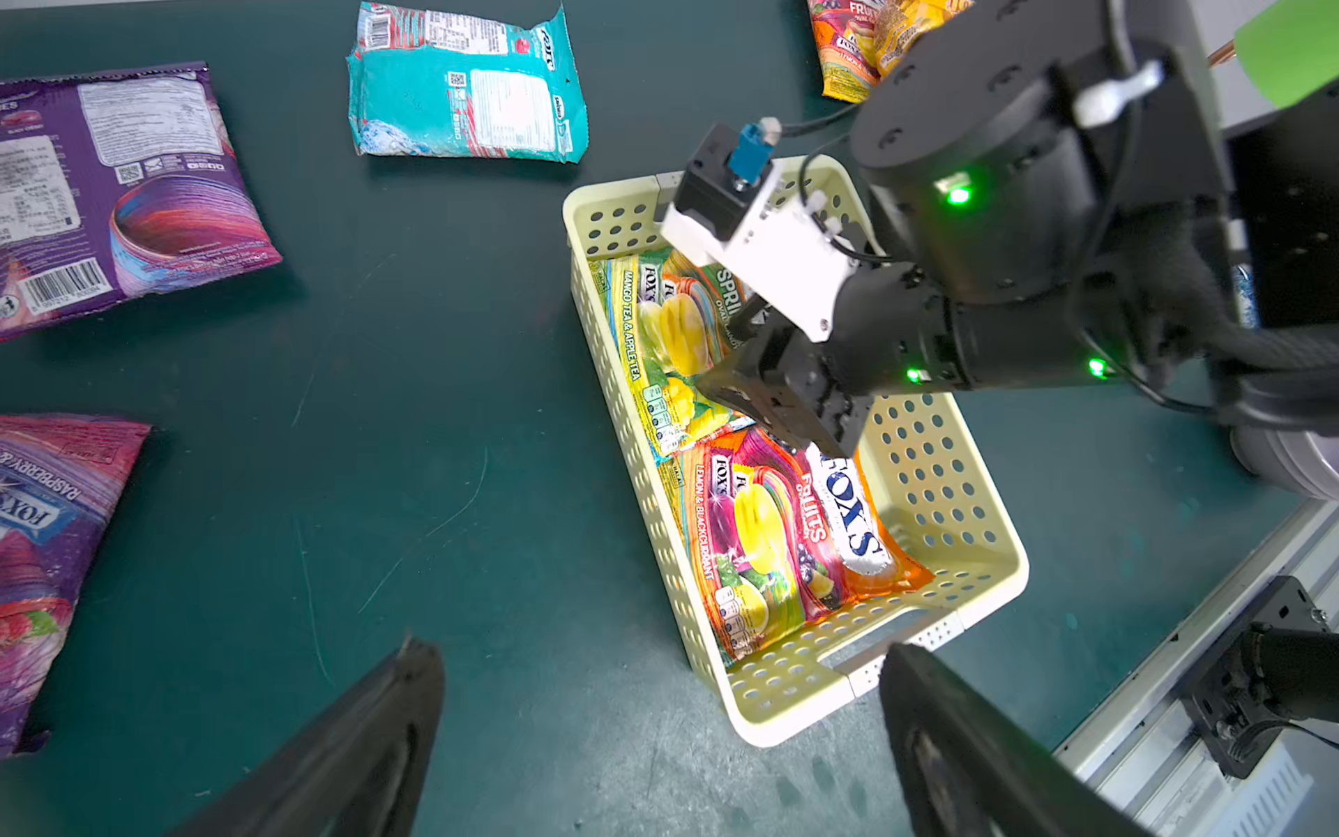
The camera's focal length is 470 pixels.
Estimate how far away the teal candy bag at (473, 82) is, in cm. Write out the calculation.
Physical size ≈ 16.7 cm
Edges: (349, 79), (579, 85)
Apparent size = √((579 − 349)² + (85 − 79)²) = 230 px
Depth = focal length × physical size ÷ apparent size = 470 × 16.7 ÷ 230 = 34.1 cm
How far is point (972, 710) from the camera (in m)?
0.073
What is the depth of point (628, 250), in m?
0.332
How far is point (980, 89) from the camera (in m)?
0.124
